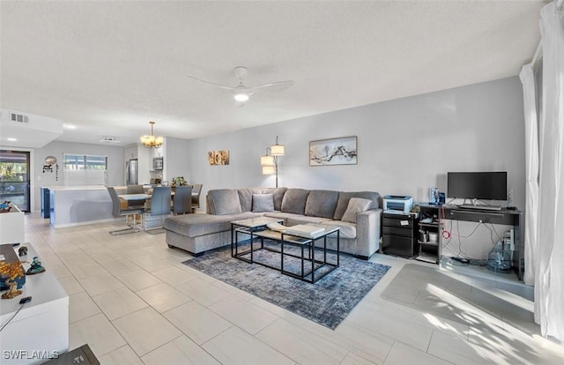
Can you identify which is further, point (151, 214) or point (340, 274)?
point (151, 214)

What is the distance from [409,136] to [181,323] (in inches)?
161

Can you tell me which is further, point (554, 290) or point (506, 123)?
point (506, 123)

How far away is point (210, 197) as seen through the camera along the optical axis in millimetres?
4492

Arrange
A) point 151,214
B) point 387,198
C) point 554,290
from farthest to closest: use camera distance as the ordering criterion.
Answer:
1. point 151,214
2. point 387,198
3. point 554,290

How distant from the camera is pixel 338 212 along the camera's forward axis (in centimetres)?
435

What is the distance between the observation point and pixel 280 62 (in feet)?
9.20

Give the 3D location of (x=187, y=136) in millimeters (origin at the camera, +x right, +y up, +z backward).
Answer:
(-3156, 1541, -8070)

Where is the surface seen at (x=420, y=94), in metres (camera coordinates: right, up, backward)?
(2.24, 1.42, -3.92)

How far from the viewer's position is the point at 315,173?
528cm

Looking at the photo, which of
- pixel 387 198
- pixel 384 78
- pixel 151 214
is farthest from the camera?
pixel 151 214

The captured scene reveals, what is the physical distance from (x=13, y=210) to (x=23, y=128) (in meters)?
2.79

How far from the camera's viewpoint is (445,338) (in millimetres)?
1855

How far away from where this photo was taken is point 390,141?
13.9ft

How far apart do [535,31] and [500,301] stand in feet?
8.57

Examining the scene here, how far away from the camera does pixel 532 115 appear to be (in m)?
2.75

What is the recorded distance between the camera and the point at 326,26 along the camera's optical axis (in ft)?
7.09

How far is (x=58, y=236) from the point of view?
495 centimetres

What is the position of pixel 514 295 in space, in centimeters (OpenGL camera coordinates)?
(241, -118, -251)

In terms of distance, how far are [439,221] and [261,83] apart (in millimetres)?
3179

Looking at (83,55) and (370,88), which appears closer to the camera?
(83,55)

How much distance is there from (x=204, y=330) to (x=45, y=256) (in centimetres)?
348

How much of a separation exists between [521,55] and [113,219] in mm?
8739
